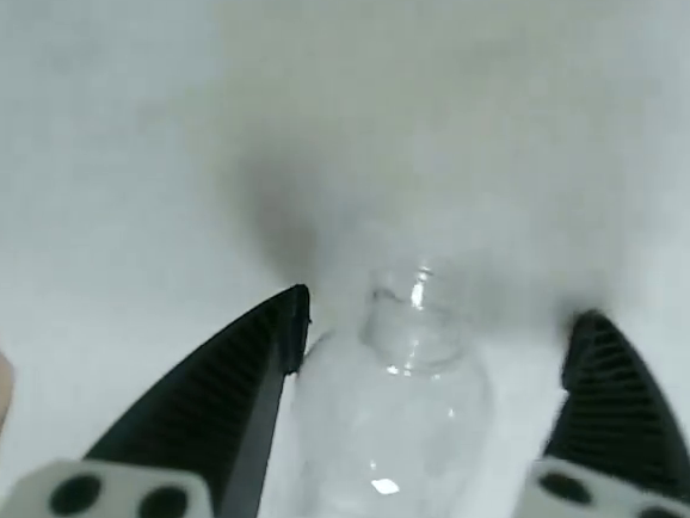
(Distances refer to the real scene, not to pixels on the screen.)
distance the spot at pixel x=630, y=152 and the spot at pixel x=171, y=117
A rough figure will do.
0.10 meters
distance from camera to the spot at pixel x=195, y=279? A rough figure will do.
0.15 meters
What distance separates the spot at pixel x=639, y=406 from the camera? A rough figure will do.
0.09 meters
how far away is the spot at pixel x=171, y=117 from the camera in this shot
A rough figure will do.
0.13 meters
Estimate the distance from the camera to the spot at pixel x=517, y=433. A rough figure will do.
0.15 meters
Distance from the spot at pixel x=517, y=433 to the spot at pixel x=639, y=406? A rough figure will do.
0.06 meters
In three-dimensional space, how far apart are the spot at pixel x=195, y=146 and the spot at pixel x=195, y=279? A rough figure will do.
0.04 meters
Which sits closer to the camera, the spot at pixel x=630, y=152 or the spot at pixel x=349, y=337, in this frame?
The spot at pixel x=630, y=152
